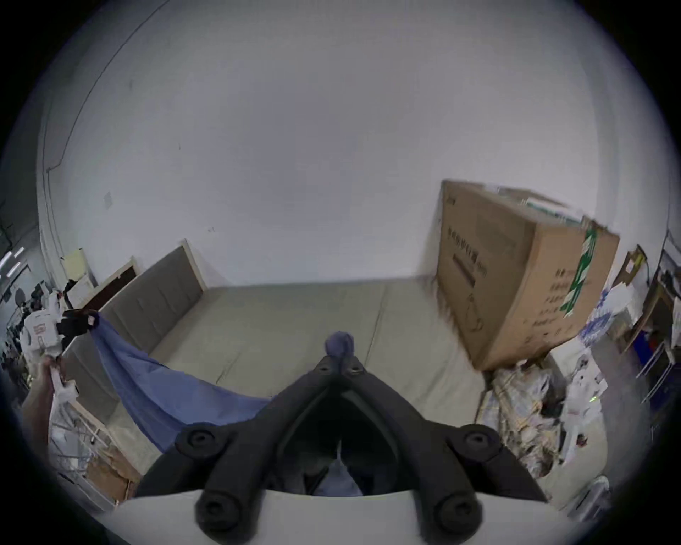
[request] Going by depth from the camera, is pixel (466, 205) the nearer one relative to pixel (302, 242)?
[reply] yes
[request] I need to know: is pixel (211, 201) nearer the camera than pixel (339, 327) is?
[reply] no
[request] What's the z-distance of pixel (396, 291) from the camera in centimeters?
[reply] 95.8
